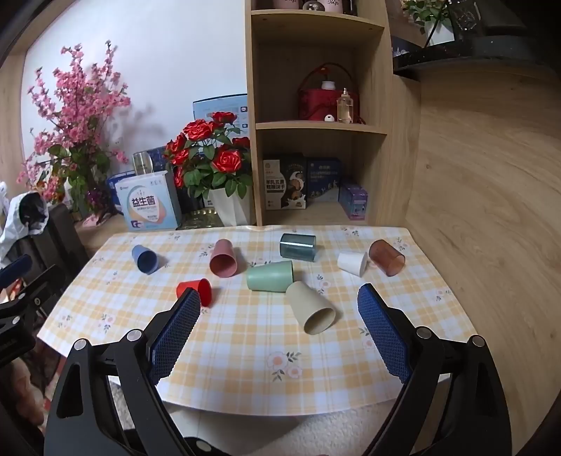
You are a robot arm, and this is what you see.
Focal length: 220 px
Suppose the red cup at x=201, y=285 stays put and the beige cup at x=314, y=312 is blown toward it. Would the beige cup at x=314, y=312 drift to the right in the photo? no
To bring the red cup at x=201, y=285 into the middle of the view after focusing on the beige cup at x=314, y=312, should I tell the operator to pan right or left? left
